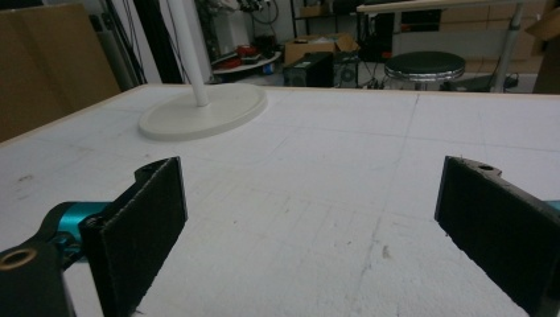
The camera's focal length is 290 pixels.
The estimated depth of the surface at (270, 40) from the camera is 123.5 inches.
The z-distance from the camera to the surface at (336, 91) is 18.2 inches.
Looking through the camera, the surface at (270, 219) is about 9.0 inches away.
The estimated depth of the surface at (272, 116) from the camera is 16.2 inches.
